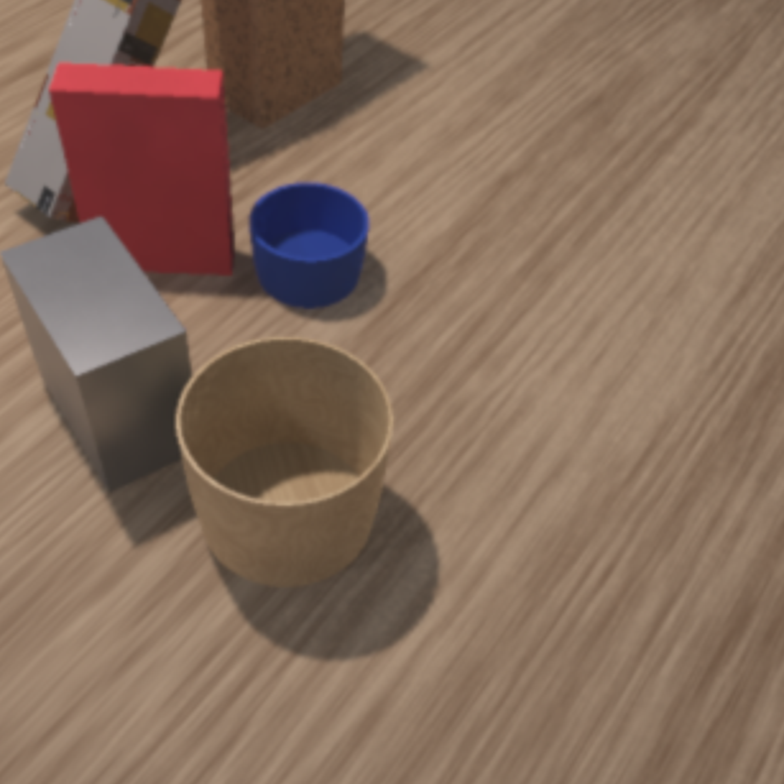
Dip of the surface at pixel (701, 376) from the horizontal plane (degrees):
0 deg
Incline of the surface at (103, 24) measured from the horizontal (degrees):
49 deg
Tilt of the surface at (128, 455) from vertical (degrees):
0 deg
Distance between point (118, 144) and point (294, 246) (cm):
11.5 centimetres
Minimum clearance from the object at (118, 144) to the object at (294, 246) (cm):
1.0 centimetres
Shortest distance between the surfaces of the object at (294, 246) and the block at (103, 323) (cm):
7.6 centimetres
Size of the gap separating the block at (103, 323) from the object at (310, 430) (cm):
1.1 centimetres
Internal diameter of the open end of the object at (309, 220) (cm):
5.9 centimetres
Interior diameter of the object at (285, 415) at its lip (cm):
8.3 centimetres
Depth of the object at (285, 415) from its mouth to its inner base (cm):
6.8 centimetres
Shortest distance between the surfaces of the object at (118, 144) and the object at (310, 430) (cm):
11.6 centimetres
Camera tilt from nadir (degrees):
41 deg
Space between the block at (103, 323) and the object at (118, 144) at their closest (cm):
5.2 centimetres
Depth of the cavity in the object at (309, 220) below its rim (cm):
2.9 centimetres
